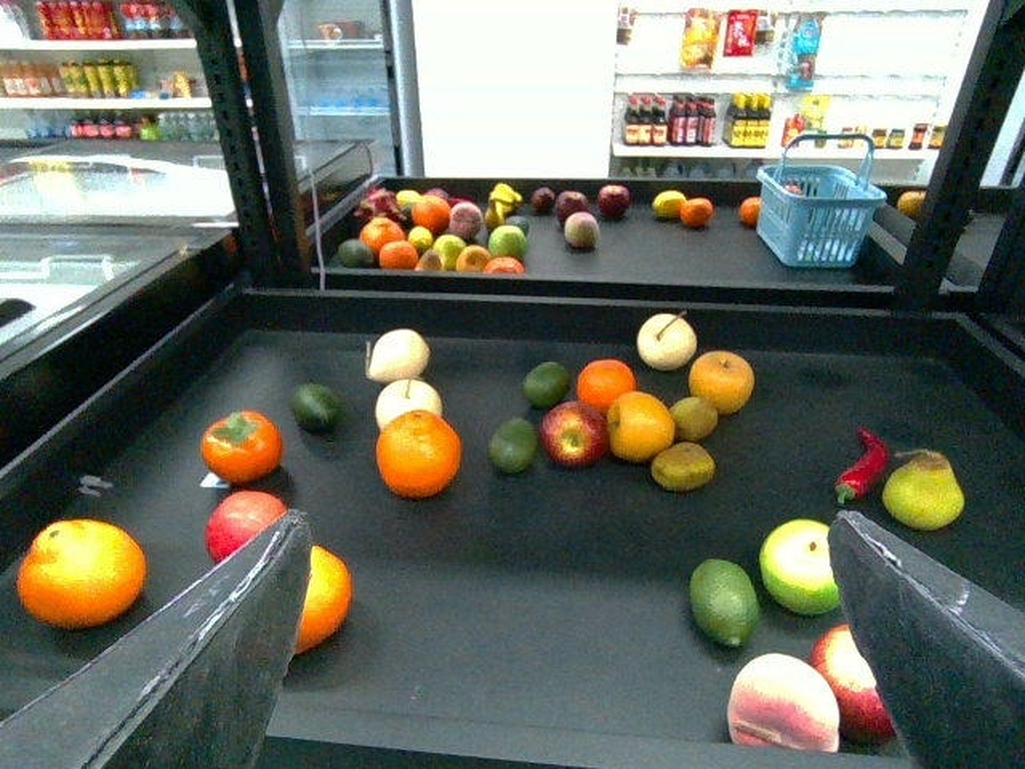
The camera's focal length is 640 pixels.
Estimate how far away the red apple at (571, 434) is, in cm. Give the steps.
True span ≈ 8.2 cm
Endpoints: (540, 441), (606, 427)
Apparent span = sqrt((606 - 540)^2 + (441 - 427)^2) = 67 px
Distance from the camera = focal length * true span / apparent span = 640 * 8.2 / 67 = 78.3 cm
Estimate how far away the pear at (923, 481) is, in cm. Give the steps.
True span ≈ 8.5 cm
Endpoints: (923, 450), (923, 529)
Apparent span = 529 - 450 = 79 px
Distance from the camera = focal length * true span / apparent span = 640 * 8.5 / 79 = 68.9 cm
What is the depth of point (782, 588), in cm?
59.2
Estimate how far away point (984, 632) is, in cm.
7.2
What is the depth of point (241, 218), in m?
1.05
